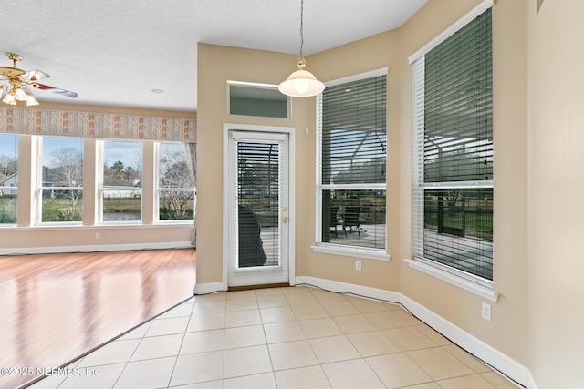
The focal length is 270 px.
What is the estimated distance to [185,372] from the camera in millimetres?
1928

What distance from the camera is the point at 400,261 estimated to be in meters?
3.07

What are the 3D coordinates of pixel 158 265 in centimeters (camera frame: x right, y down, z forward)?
(-238, 127, 480)

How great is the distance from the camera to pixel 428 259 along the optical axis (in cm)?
275

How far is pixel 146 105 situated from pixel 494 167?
6.16 metres

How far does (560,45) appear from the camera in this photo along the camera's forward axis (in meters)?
1.35

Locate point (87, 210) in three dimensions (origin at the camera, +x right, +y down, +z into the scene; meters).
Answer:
(-4.35, 0.35, 5.73)

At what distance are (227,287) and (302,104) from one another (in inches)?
103

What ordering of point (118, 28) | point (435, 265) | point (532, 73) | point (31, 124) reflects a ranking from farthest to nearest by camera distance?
point (31, 124), point (118, 28), point (435, 265), point (532, 73)

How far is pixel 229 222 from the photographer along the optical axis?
349 centimetres

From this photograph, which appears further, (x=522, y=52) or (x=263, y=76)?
(x=263, y=76)

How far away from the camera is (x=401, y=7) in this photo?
2.74 meters

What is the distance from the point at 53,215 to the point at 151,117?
9.57 ft

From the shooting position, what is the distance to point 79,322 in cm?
265

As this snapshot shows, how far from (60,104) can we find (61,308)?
4.59 metres

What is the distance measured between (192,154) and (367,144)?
4.39m

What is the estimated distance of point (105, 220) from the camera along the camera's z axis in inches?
234

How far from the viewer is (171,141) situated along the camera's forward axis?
609 centimetres

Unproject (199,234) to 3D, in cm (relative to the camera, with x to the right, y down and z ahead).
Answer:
(-116, 50, 339)

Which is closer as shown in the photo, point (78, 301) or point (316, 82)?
point (316, 82)

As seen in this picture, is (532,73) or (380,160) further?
(380,160)

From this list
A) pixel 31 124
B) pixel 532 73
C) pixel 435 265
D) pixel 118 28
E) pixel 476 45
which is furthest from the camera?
pixel 31 124

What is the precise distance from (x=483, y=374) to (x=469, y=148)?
1705 millimetres
